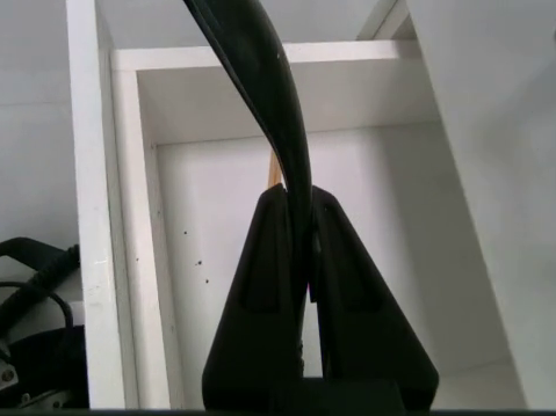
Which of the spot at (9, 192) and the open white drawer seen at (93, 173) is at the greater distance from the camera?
The spot at (9, 192)
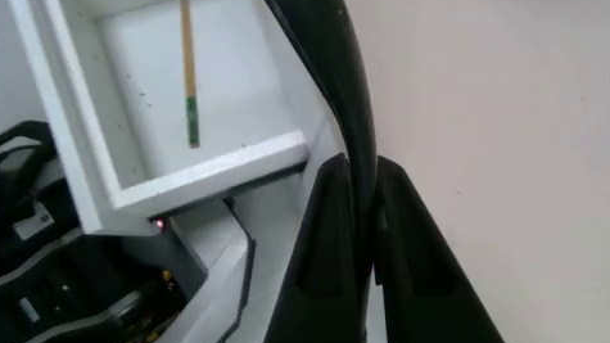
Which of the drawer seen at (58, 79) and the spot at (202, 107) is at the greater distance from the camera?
The spot at (202, 107)
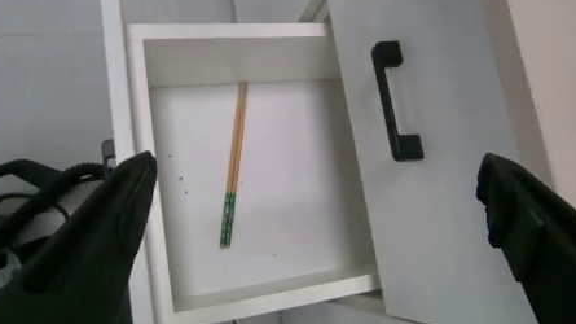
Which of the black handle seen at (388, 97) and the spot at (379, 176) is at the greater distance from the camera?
The spot at (379, 176)
